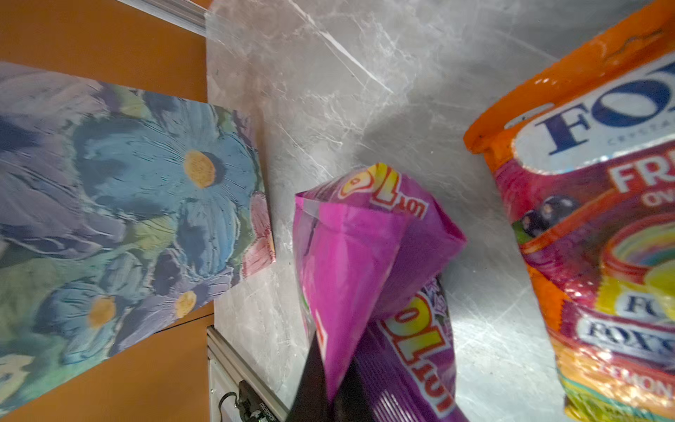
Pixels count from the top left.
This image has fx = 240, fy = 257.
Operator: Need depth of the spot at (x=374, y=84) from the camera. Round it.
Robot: Approximately 0.23 m.
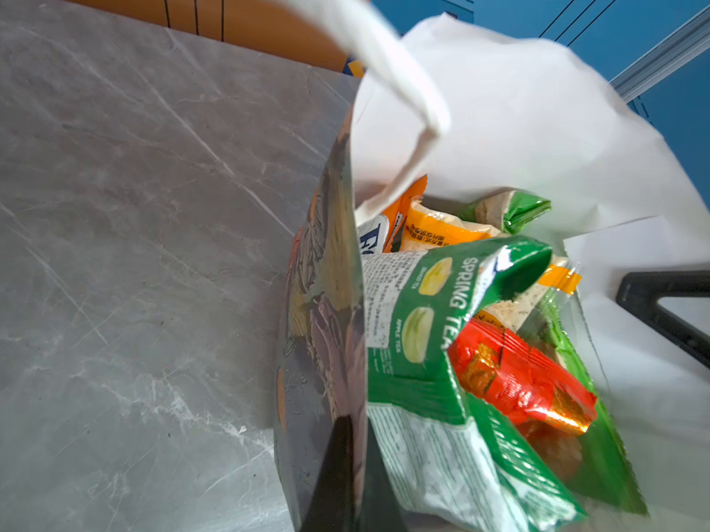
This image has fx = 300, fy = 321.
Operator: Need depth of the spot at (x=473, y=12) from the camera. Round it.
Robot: Approximately 0.50 m.
